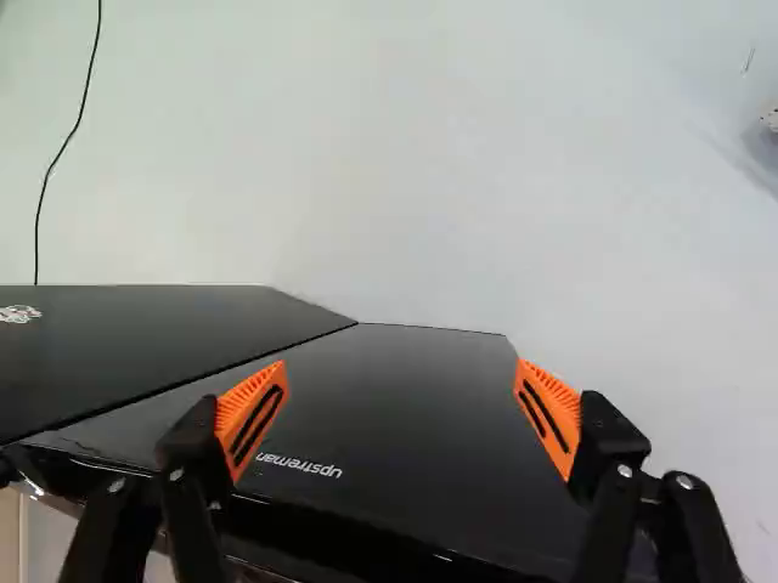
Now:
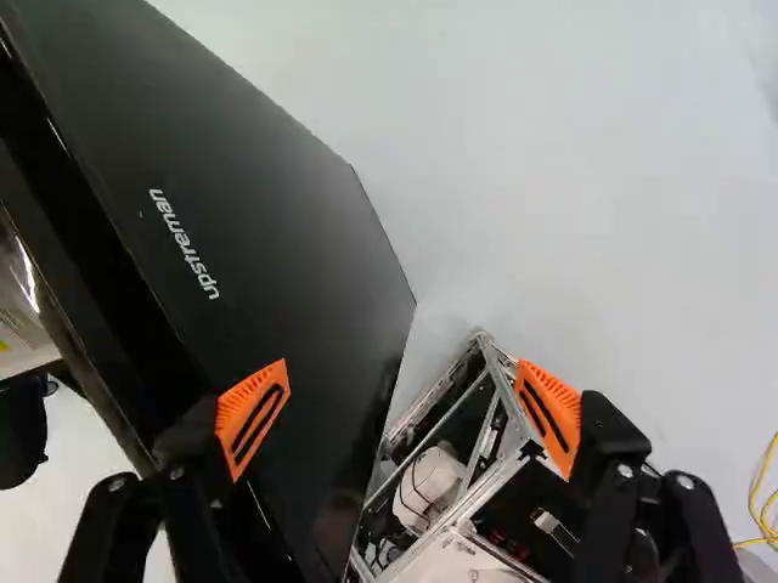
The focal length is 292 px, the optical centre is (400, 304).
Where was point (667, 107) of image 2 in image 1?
[638, 209]
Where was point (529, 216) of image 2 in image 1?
[537, 333]
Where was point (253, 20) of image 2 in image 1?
[272, 232]
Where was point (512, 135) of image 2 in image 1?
[498, 268]
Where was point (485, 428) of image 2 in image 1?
out of view
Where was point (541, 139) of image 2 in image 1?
[526, 265]
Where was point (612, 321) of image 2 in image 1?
[662, 417]
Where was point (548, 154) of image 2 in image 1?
[537, 276]
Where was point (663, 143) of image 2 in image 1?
[646, 240]
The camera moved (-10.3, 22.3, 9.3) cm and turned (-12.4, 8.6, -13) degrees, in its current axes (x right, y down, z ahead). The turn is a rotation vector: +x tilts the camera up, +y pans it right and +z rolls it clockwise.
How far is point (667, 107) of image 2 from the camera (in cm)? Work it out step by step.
In image 1: (638, 209)
Lens distortion: too large to triangulate
Depth by eye ≈ 74.5 cm
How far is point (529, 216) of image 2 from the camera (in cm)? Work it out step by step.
In image 1: (537, 333)
Lens distortion: small
With the camera's turn undone = (537, 333) rotated by (12.4, -8.6, 13) degrees = (484, 294)
Shift in y = 294 − 216 = 78 px
Pixels from centre = 294 − 304 = -10 px
Depth = (focal length × move down − pixels from centre × move ahead) ÷ shift = (292 × 22.3 − (-10) × 9.3) ÷ 78 = (6511.6 − (-93)) ÷ 78 = 6604.6 ÷ 78 = 84.7 cm
